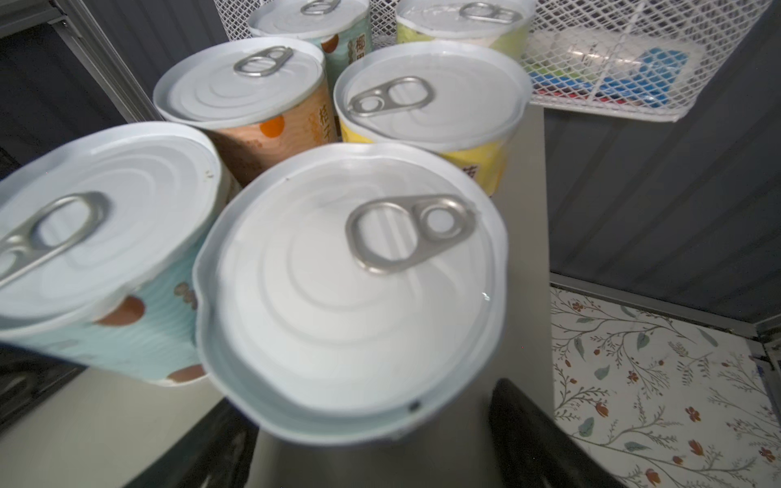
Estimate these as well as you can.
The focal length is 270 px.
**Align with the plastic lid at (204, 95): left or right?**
left

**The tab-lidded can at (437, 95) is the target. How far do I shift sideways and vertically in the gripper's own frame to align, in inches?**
right 1.0, up 3.4

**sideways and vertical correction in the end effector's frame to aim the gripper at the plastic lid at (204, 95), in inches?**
left 2.8, up 3.4

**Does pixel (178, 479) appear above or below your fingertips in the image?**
below

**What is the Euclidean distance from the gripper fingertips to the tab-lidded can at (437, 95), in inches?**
4.2

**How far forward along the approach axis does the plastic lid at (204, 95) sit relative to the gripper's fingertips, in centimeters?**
7.1

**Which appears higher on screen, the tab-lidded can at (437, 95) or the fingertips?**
the tab-lidded can at (437, 95)

